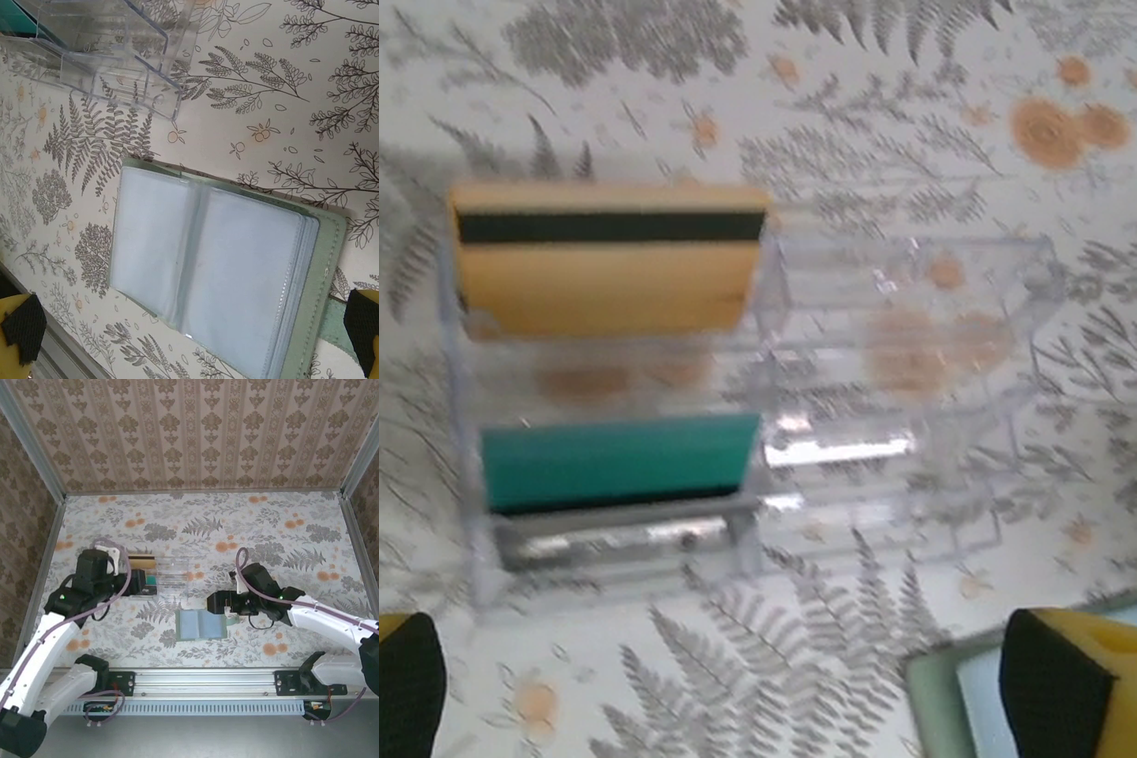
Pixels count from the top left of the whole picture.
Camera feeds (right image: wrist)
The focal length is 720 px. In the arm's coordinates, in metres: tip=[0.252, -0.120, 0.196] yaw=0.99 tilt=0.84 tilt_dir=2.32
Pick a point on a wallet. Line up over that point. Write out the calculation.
Wallet: pixel (958, 730)
Where the gripper would land: (589, 646)
Gap right in the picture ≈ 0.144 m
Gap up in the picture ≈ -0.032 m
Picture right, in the arm's axes = (cos(yaw), sin(yaw)) = (cos(0.99), sin(0.99)) = (0.549, 0.836)
Picture up, in the arm's axes = (-sin(yaw), cos(yaw)) = (-0.836, 0.549)
Move = gap right × picture right + gap up × picture up = 0.144 × (0.549, 0.836) + (-0.032) × (-0.836, 0.549) = (0.106, 0.103) m
Target = tip + move = (0.252, -0.120) + (0.106, 0.103) = (0.358, -0.017) m
Distance to move = √(0.106² + 0.103²) = 0.148 m
Lined up before the move (within 0.02 m)? 0.148 ≥ 0.02, so no
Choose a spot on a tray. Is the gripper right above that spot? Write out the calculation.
Tray: pixel (850, 401)
Where the gripper would land: (589, 646)
Gap right in the picture ≈ 0.109 m
Gap up in the picture ≈ 0.102 m
Picture right, in the arm's axes = (cos(yaw), sin(yaw)) = (cos(0.99), sin(0.99)) = (0.549, 0.836)
Picture up, in the arm's axes = (-sin(yaw), cos(yaw)) = (-0.836, 0.549)
Move = gap right × picture right + gap up × picture up = 0.109 × (0.549, 0.836) + 0.102 × (-0.836, 0.549) = (-0.025, 0.147) m
Target = tip + move = (0.252, -0.120) + (-0.025, 0.147) = (0.227, 0.027) m
Distance to move = √((-0.025)² + 0.147²) = 0.149 m
Lined up (within 0.02 m)? 0.149 ≥ 0.02, so no
